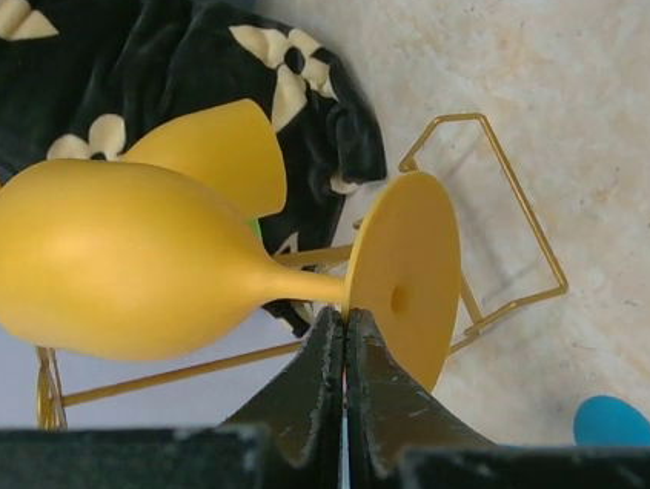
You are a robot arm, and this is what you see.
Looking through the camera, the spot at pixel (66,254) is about 0.191m away.
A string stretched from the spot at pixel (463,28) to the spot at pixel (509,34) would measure 0.050m.
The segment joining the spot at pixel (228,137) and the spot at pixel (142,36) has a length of 0.314m.
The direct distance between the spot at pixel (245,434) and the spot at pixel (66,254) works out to 0.172m.
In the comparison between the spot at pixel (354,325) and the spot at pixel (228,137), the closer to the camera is the spot at pixel (354,325).
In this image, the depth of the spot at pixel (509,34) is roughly 0.430m.
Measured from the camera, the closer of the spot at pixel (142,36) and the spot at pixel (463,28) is the spot at pixel (463,28).
